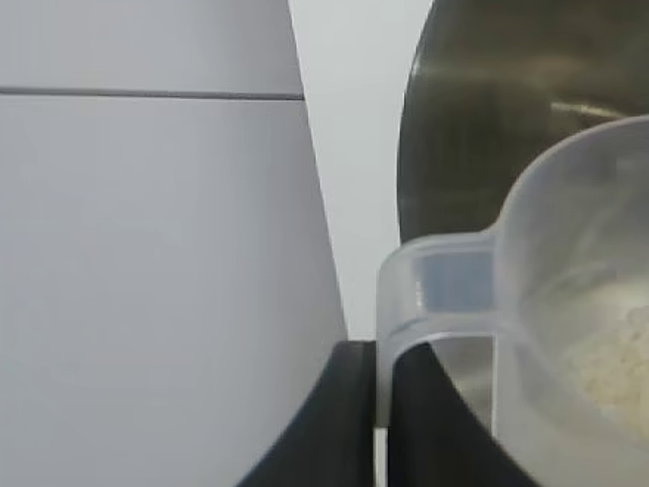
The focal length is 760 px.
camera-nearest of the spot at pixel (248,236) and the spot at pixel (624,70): the spot at pixel (624,70)
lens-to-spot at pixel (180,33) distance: 22.4 inches
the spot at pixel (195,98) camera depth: 22.3 inches
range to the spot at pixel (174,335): 20.5 inches
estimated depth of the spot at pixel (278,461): 3.4 inches
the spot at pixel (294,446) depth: 3.5 inches
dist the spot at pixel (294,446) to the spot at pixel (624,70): 8.7 inches
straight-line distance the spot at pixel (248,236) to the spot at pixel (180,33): 6.2 inches
